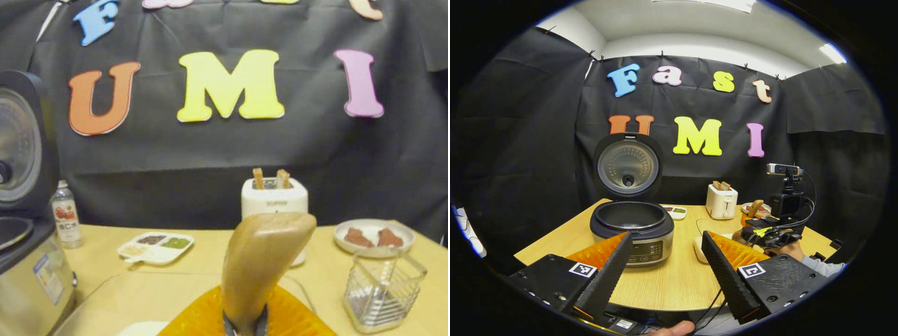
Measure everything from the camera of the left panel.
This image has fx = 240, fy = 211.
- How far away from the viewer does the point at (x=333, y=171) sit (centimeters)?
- 76.5 cm.
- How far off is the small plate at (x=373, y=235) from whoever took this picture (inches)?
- 19.8 in.
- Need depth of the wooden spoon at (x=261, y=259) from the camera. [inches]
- 3.4 in.
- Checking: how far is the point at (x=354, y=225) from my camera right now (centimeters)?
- 56.0 cm.
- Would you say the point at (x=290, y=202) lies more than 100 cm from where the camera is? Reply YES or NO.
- NO.
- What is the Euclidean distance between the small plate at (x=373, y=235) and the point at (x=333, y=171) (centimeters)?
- 32.0 cm.
